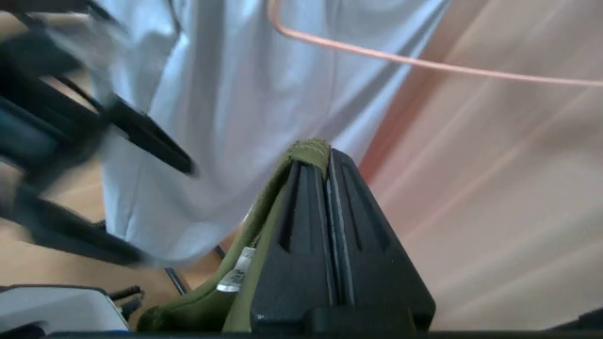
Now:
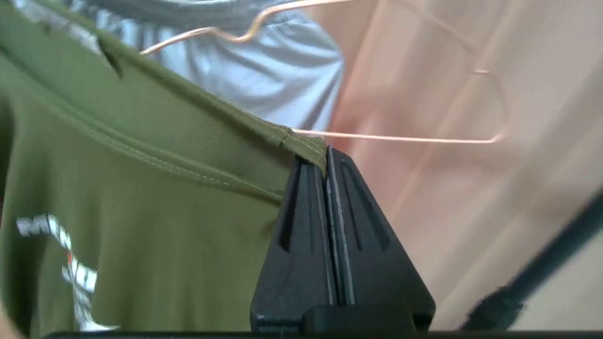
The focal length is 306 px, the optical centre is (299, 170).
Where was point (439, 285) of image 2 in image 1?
[508, 272]
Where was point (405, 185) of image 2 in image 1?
[510, 159]
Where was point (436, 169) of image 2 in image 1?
[558, 150]
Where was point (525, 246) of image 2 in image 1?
out of view
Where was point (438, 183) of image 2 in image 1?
[554, 165]
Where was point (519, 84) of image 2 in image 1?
out of view
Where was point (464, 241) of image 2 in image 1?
[560, 236]
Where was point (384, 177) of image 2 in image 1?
[488, 145]
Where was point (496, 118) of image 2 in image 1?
out of view
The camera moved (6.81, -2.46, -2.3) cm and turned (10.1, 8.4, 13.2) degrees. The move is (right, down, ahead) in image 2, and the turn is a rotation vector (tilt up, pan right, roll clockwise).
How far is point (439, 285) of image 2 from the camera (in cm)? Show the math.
Match in image 1: (508, 272)
Lens distortion: small
Corrected for the turn = (508, 272) rotated by (-10.1, -8.4, -13.2) degrees = (481, 278)
Disparity in x = 481 - 439 = 42 px
Pixels from centre = 481 - 299 = 182 px
Depth = (focal length * move right - pixels from centre * move ahead) / disparity = (306 * 6.81 - 182 * (-2.3)) / 42 = (2083.86 - (-418.6)) / 42 = 2502.46 / 42 = 59.6 cm
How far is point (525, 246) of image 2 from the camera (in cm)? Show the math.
Match in image 1: out of view, so can't triangulate
Depth ~ 49.2 cm
